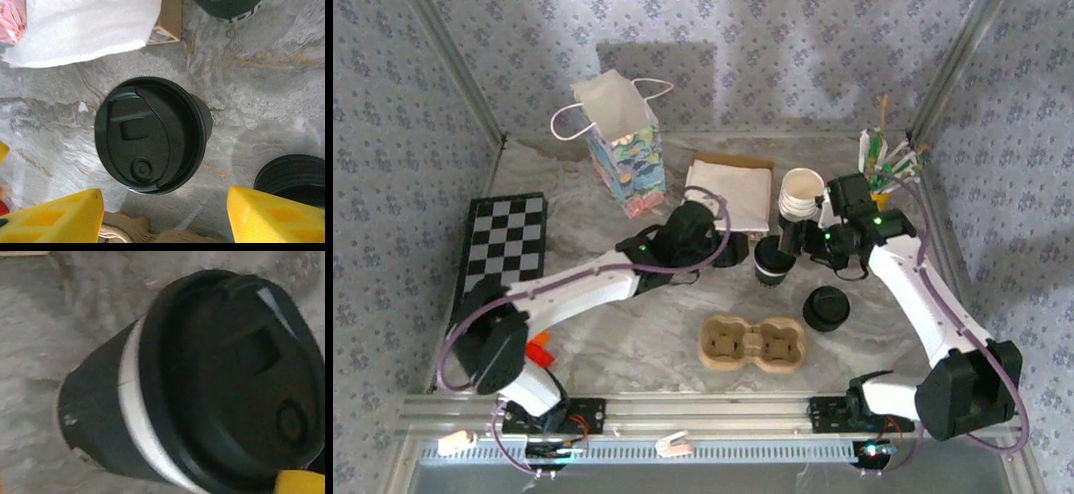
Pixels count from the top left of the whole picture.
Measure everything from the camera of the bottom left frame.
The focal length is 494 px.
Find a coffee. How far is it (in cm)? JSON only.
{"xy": [212, 383], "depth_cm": 16.6}
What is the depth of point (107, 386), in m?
0.197
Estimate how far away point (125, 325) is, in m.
0.307
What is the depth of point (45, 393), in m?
0.268
